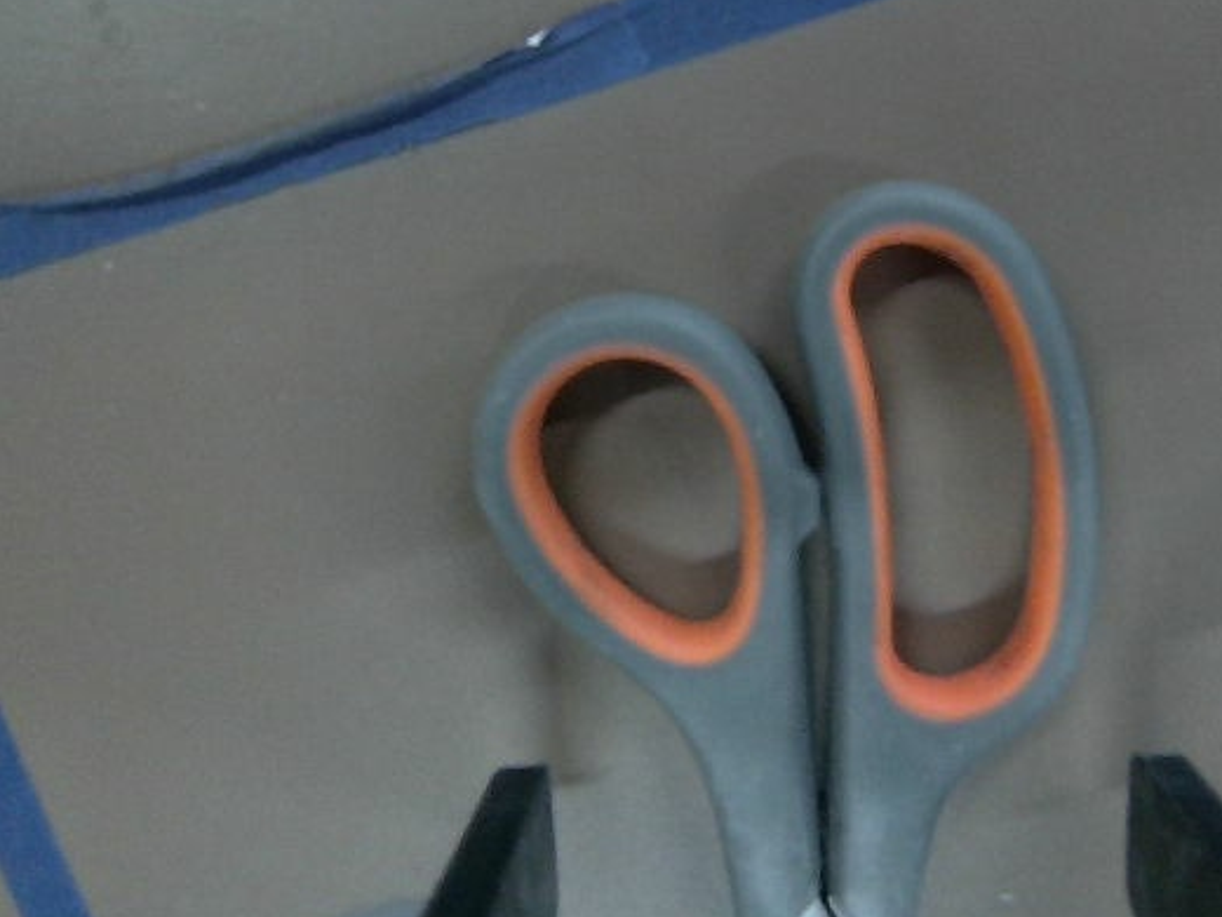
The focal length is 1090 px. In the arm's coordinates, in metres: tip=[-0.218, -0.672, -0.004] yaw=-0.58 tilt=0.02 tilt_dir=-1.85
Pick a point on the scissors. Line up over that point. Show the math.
Scissors: pixel (826, 828)
Spot straight below the gripper: (837, 801)
Error right in the picture ~ -0.002 m
Error up in the picture ~ 0.002 m
Picture right, in the arm's axes = (cos(yaw), sin(yaw)) = (cos(-0.58), sin(-0.58)) = (0.836, -0.548)
Picture up, in the arm's axes = (-sin(yaw), cos(yaw)) = (0.548, 0.836)
Move = error right * picture right + error up * picture up = -0.002 * (0.836, -0.548) + 0.002 * (0.548, 0.836) = (-0.001, 0.003) m
Goal = tip + move = (-0.218, -0.672) + (-0.001, 0.003) = (-0.219, -0.669) m
Length of the move = sqrt((-0.001)**2 + 0.003**2) = 0.003 m
Lined up before the move (within 0.02 m)? 0.003 < 0.02, so yes
